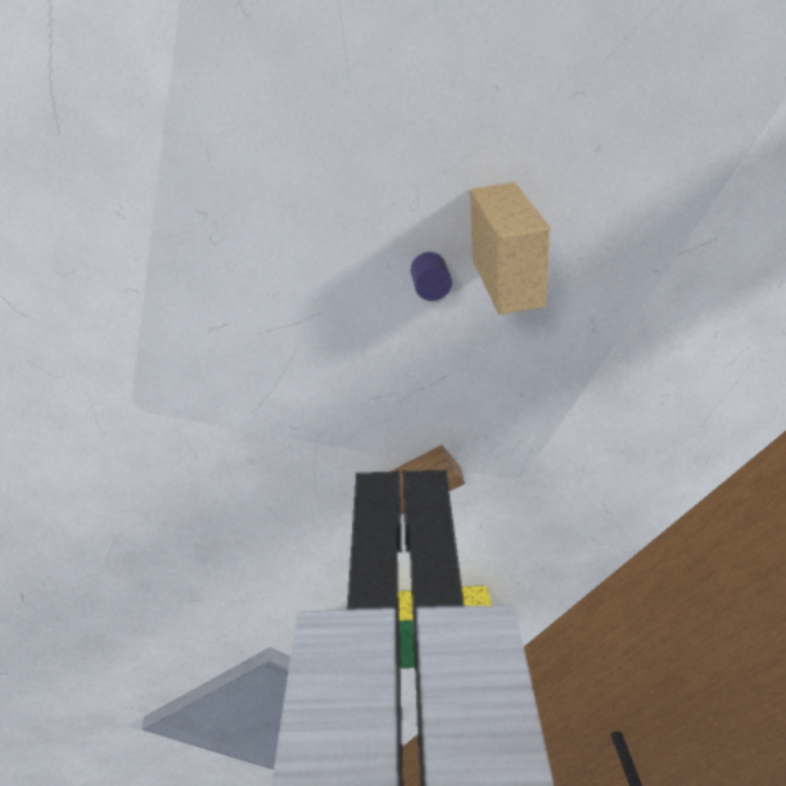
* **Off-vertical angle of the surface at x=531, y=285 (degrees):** 90°
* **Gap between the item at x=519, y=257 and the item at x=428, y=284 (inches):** 0.5 inches
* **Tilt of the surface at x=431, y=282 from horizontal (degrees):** 0°
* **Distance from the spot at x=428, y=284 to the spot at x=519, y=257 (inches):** 2.1 inches
